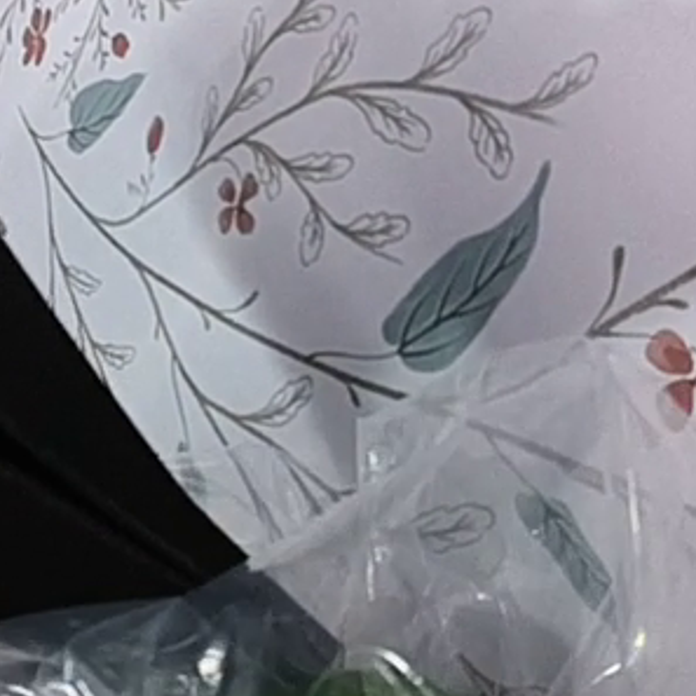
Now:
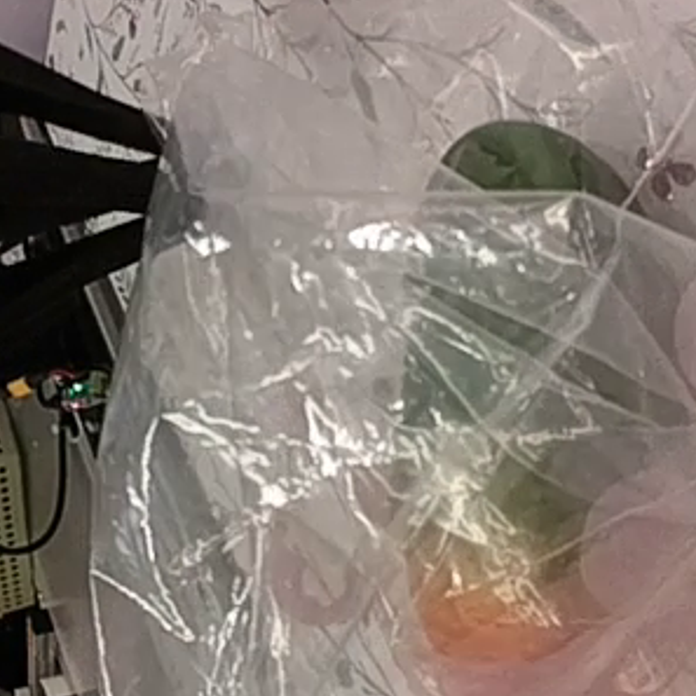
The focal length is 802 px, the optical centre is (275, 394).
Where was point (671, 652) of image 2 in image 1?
out of view
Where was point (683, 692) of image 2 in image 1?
out of view
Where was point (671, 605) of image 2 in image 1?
out of view
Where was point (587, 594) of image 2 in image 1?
out of view
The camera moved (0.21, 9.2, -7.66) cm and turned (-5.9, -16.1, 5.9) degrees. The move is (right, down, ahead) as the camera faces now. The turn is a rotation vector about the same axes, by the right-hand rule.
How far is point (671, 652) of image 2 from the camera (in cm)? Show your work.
Match in image 1: out of view, so can't triangulate
Estimated depth ≈ 14.4 cm
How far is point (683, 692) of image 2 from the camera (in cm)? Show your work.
Match in image 1: out of view, so can't triangulate
Estimated depth ≈ 14.3 cm
